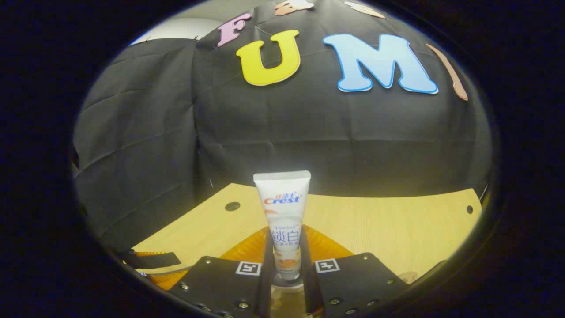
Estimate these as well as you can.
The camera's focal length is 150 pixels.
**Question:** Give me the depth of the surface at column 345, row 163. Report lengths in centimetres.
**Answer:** about 46.5 cm

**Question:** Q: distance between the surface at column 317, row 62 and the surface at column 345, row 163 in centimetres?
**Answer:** about 43.1 cm

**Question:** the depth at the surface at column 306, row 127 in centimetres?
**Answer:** about 49.4 cm

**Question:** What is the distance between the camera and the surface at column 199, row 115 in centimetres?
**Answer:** about 75.7 cm

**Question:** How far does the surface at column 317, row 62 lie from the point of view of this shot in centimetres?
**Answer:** about 38.3 cm

